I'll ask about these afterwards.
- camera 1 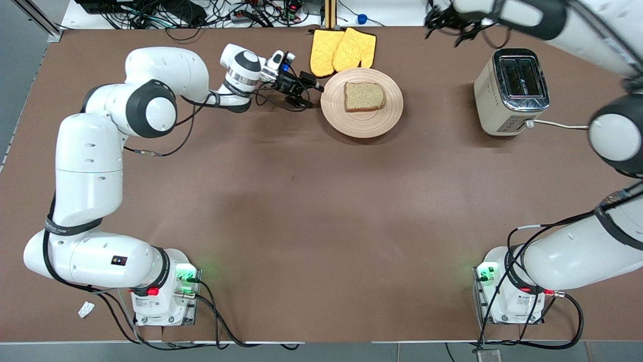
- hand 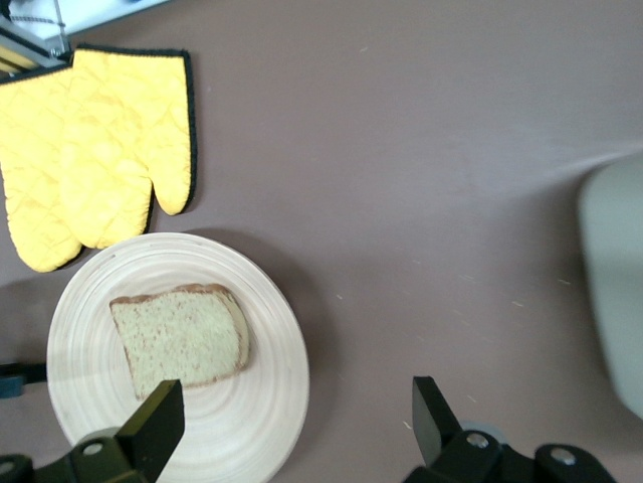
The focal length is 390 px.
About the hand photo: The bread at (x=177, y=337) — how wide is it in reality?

5.5 in

